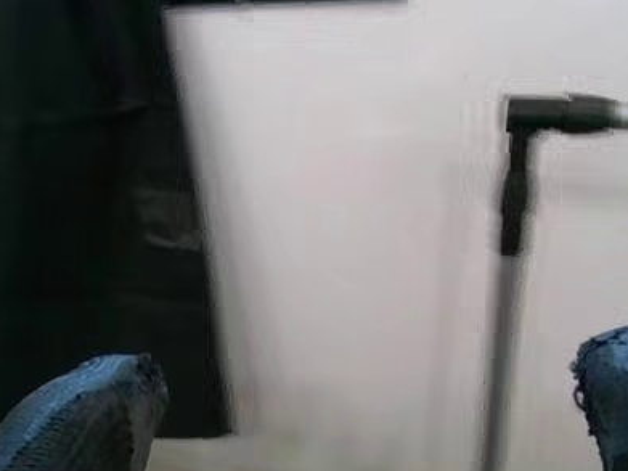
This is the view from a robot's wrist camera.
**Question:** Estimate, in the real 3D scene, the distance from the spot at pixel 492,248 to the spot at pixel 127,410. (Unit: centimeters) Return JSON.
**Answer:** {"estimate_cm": 59.0}

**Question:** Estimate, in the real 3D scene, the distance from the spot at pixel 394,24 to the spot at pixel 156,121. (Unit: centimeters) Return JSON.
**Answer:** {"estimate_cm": 22.4}

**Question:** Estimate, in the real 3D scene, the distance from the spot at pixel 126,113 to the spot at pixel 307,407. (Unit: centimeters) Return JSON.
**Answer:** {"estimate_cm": 40.7}

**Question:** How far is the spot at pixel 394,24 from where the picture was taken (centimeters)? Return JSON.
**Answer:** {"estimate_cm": 56.3}

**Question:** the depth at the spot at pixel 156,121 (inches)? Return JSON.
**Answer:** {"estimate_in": 23.3}

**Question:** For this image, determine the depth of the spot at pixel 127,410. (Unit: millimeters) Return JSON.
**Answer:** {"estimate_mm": 86}

